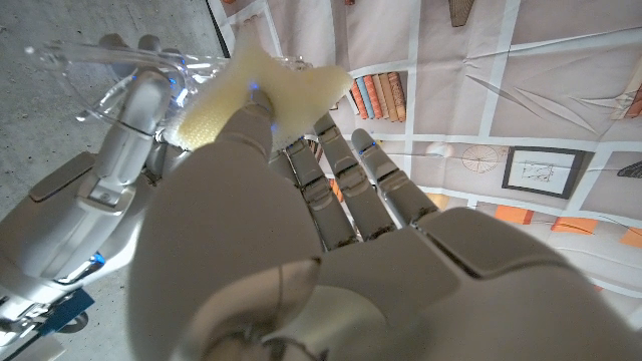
[request] Give the depth of point (64, 266) relative to the camera.
[reply] 4.9 in.
[request] How much depth separates point (282, 140) from point (399, 145)?
[reply] 17.7 in.
[request] whats closer to the camera point (477, 132) or point (359, 184)
[reply] Point (359, 184).
[request] Is point (309, 172) less than 2 in from the camera? Reply YES or NO.
[reply] NO.
[request] i need the depth for point (256, 89)
[reply] 4.7 in.
[request] What is the direct line distance between point (64, 266) and point (282, 140)?
[reply] 5.4 in.
